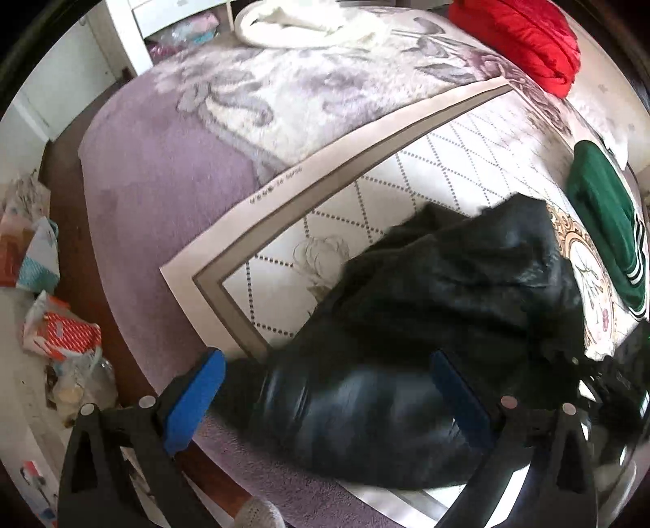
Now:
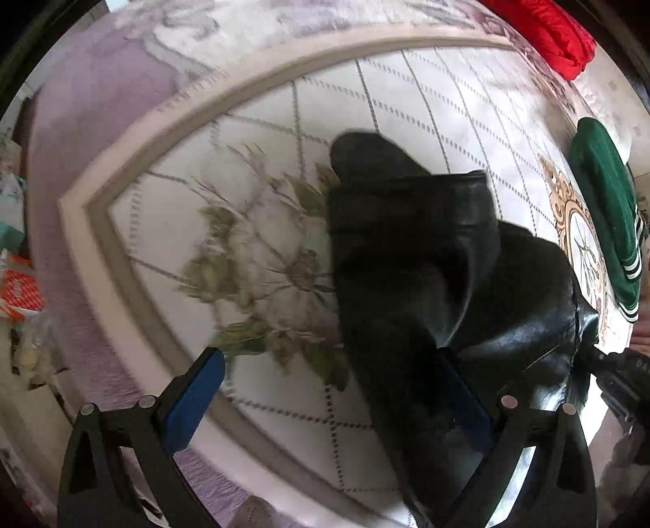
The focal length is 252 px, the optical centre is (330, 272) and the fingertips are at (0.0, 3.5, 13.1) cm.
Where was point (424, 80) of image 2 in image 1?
[445, 161]
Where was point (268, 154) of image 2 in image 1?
[348, 244]
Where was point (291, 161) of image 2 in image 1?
[366, 250]
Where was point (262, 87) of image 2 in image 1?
[334, 187]
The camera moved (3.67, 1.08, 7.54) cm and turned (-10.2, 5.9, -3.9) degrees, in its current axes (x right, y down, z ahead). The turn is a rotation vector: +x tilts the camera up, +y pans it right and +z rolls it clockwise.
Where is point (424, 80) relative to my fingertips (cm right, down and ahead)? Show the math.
Match in image 1: (445, 161)
Lens distortion: too large to triangulate
Depth ~ 17.5 cm
Right of the camera ~ 9.0 cm
Down from the camera ~ -18.4 cm
Offset = (right, down, depth) - fingertips = (9.0, -18.4, 17.5) - (0.0, 3.5, 13.1) = (9.0, -21.9, 4.4) cm
Between the fingers? no
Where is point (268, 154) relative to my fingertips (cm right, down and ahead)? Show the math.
Match in image 1: (348, 244)
Lens distortion: too large to triangulate
Depth ~ 14.0 cm
Right of the camera ~ -3.8 cm
Down from the camera ~ -7.3 cm
Offset = (right, down, depth) - fingertips = (-3.8, -7.3, 14.0) - (0.0, 3.5, 13.1) = (-3.8, -10.8, 0.9) cm
Between the fingers? no
